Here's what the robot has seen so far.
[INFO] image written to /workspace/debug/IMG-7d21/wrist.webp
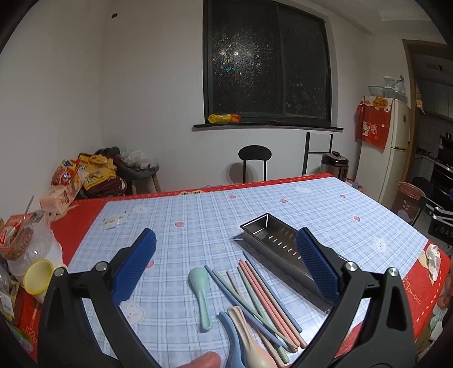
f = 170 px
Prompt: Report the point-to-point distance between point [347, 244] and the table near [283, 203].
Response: ~265 mm

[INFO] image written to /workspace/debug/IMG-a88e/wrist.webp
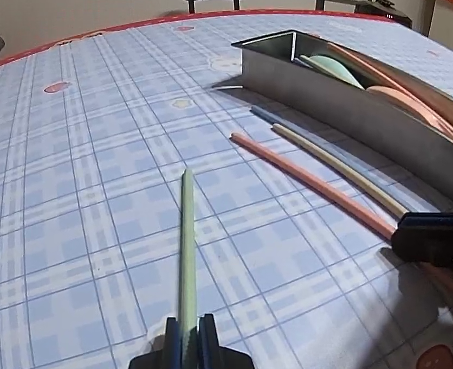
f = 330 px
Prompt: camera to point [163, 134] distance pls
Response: ~230 mm

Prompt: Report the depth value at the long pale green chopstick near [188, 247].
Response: ~154 mm

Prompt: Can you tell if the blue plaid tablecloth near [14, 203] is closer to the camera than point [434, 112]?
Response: Yes

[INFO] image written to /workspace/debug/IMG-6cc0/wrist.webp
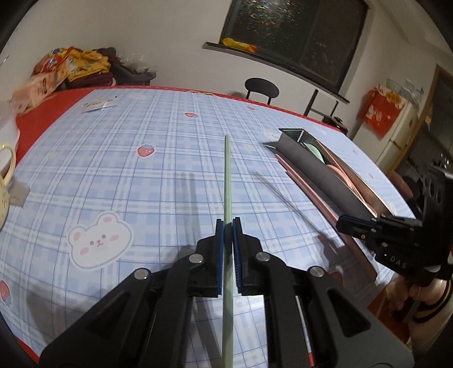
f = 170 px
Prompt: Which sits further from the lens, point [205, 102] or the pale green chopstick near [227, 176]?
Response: Point [205, 102]

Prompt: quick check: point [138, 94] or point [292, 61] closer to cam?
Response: Point [138, 94]

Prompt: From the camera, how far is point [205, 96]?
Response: ~477 mm

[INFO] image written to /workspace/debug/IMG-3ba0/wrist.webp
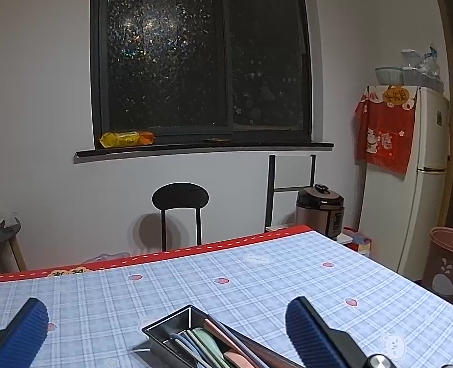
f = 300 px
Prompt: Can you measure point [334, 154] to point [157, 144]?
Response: ~1260 mm

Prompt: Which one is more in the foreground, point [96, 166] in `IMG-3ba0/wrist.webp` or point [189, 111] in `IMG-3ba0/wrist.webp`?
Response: Point [96, 166] in `IMG-3ba0/wrist.webp`

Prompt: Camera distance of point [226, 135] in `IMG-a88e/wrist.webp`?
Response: ~231 mm

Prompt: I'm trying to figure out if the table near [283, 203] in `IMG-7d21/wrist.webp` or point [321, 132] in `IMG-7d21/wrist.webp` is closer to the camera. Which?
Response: The table near [283, 203] in `IMG-7d21/wrist.webp`

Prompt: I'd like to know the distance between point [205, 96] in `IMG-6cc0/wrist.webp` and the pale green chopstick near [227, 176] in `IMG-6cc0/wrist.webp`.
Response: ~411 mm

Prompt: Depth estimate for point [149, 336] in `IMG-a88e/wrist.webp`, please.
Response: ~120 mm

